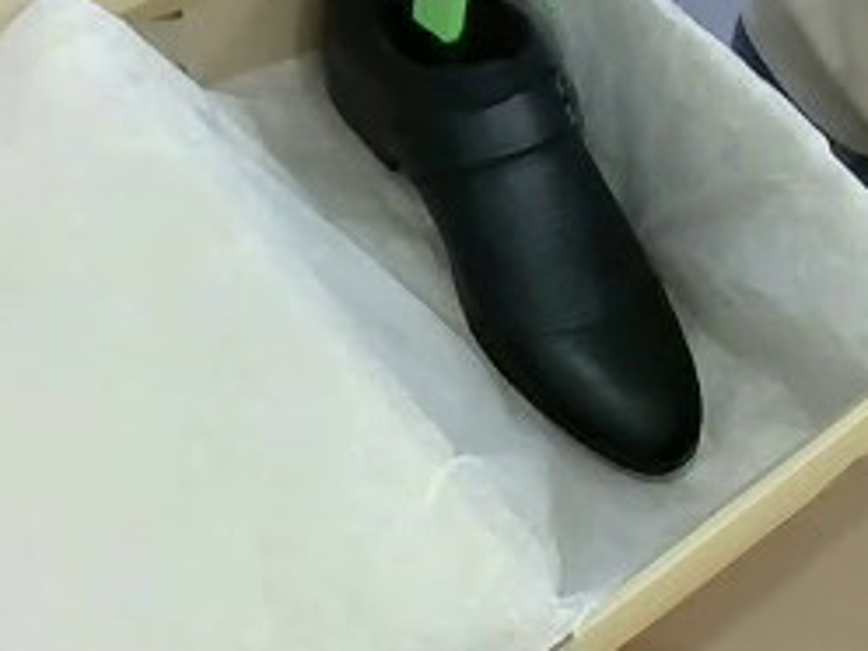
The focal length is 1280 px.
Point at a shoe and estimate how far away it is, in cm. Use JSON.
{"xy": [565, 302], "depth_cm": 47.5}
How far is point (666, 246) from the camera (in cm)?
50.3
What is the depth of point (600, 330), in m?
0.47
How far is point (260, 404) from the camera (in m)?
0.38
